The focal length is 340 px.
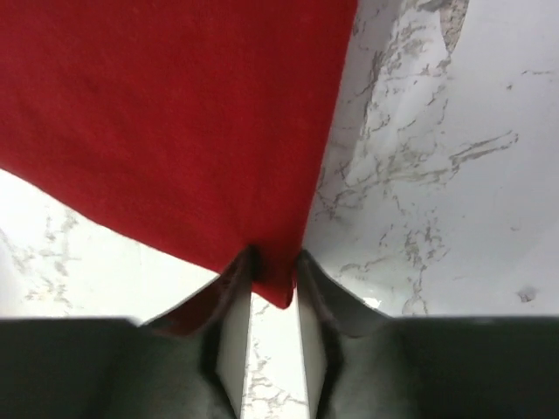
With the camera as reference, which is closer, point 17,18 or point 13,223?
point 17,18

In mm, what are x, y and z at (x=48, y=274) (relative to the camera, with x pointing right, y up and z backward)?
(-184, -51, -271)

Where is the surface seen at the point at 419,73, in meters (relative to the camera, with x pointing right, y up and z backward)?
(0.043, 0.041, -0.102)

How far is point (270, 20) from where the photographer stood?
0.358ft

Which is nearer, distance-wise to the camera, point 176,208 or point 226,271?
point 226,271

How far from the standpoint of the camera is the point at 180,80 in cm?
13.3

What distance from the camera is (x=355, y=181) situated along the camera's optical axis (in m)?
0.127

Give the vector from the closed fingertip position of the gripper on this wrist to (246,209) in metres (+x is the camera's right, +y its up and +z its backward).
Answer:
(-0.012, 0.021, 0.001)

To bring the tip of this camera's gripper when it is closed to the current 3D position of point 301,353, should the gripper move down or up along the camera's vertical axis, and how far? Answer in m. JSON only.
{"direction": "down", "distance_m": 0.057}

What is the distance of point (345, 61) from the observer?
10.6cm

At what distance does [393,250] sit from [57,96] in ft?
0.562

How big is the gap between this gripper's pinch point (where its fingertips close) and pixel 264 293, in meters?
0.027

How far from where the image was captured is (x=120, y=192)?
0.176 m

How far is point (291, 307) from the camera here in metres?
0.172

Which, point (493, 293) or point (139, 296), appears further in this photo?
point (139, 296)

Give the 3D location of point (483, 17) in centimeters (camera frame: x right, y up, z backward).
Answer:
(5.5, 5.2, -9.0)

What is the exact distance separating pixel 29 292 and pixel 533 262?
0.369 m

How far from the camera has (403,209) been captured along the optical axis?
12.4 cm

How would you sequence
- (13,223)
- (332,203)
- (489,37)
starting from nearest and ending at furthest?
(489,37) → (332,203) → (13,223)

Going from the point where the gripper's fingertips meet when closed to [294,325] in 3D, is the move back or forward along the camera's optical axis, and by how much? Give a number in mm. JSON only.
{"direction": "forward", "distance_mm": 27}

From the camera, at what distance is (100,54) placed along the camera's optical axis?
0.142m

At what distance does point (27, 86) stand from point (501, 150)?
21.1 cm

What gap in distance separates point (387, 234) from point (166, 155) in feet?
0.329

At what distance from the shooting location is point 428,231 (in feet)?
0.406

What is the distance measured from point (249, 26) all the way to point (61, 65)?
98mm

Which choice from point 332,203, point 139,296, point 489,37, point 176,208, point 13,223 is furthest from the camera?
point 13,223

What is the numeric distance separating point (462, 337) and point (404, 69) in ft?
0.301
